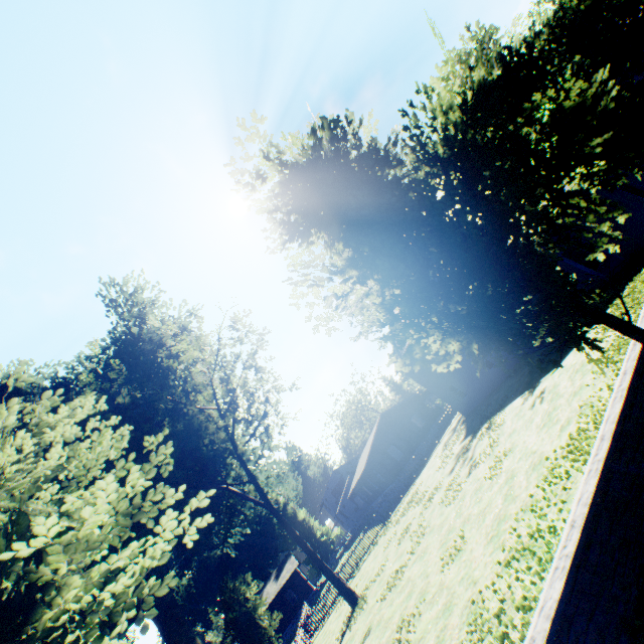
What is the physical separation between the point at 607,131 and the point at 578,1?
278 cm

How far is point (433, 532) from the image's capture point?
13.7 meters

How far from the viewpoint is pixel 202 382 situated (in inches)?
775

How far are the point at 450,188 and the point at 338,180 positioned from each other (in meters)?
2.03

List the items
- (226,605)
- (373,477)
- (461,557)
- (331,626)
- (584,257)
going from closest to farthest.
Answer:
(461,557) → (584,257) → (331,626) → (226,605) → (373,477)

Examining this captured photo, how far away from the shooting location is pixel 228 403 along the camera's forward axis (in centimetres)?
2220

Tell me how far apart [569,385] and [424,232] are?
9.49m

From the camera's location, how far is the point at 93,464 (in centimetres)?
236

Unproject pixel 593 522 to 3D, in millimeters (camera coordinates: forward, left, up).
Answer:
(4301, -3622, -2681)

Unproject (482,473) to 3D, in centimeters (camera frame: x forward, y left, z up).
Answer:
(1281, -639, -603)

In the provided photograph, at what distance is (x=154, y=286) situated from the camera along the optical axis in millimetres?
34781

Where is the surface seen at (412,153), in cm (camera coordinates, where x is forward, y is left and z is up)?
(550, -154, 288)

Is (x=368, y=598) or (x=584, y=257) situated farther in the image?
(x=584, y=257)

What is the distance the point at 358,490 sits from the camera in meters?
50.2

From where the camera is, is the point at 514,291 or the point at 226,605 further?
the point at 226,605

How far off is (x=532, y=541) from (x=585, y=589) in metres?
3.26

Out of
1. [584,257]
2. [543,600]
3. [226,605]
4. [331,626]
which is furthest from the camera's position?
[226,605]

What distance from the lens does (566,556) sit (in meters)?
4.10

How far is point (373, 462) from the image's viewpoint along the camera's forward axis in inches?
1451

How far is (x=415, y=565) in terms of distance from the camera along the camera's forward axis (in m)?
13.0

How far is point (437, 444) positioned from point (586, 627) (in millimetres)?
32608

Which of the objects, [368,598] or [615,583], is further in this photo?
[368,598]

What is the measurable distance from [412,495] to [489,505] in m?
17.1
